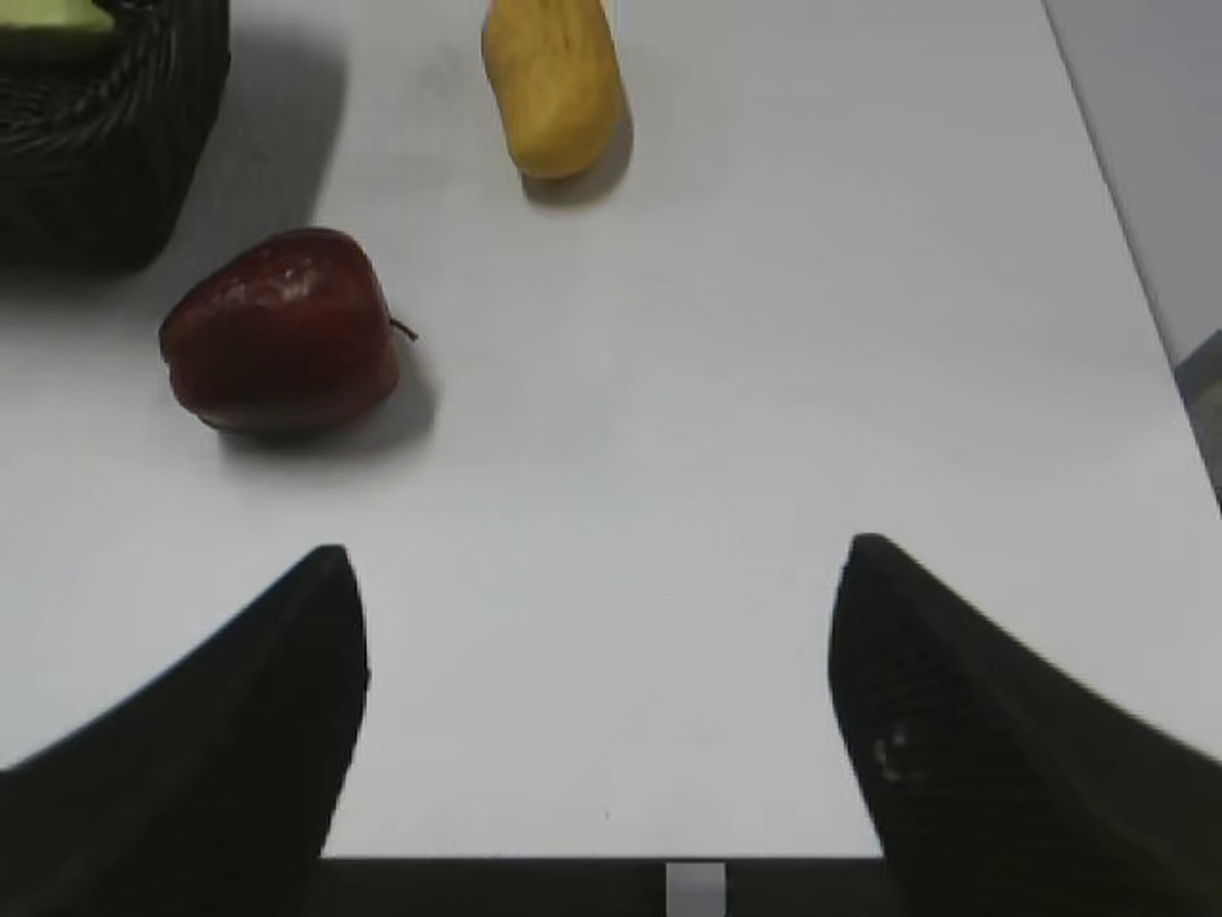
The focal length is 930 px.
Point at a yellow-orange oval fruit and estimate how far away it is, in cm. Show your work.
Location: (552, 83)
Edge pixels: (496, 102), (623, 88)
Size in pixels = sqrt((623 - 496)^2 + (102 - 88)^2) = 128 px
Real size ≈ 5.5 cm
Depth = focal length * real size / size in pixels = 930 * 5.5 / 128 = 40.0 cm
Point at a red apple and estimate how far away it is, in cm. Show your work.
Location: (283, 331)
Edge pixels: (182, 405), (380, 291)
Size in pixels = sqrt((380 - 182)^2 + (405 - 291)^2) = 228 px
Real size ≈ 7.8 cm
Depth = focal length * real size / size in pixels = 930 * 7.8 / 228 = 31.8 cm
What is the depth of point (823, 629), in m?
0.325
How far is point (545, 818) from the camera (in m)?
0.291
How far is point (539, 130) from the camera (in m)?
0.387
